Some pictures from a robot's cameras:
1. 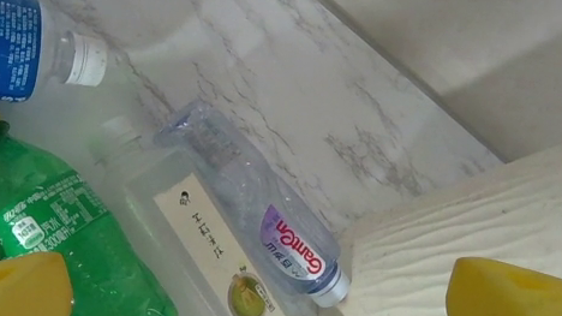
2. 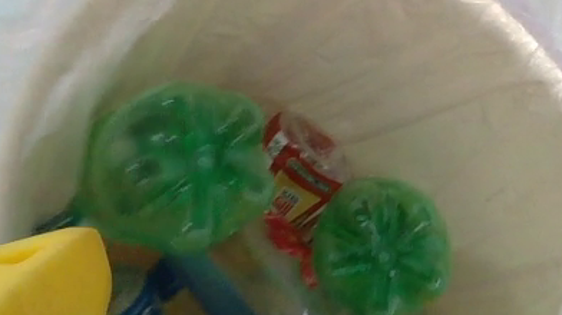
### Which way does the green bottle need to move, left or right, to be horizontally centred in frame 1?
right

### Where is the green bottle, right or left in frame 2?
left

